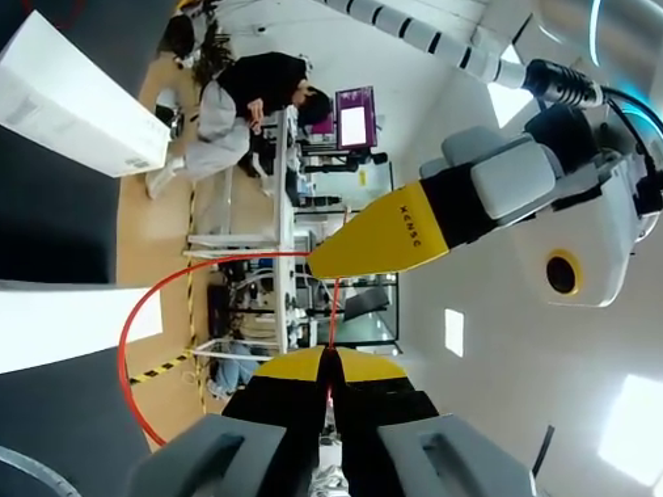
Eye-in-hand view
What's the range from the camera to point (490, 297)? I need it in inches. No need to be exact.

99

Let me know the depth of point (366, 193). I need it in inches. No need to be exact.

224

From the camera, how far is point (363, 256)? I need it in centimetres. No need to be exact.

10

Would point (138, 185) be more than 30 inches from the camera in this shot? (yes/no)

Yes

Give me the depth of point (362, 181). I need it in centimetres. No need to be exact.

568

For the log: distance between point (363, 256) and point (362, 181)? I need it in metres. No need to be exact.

5.79

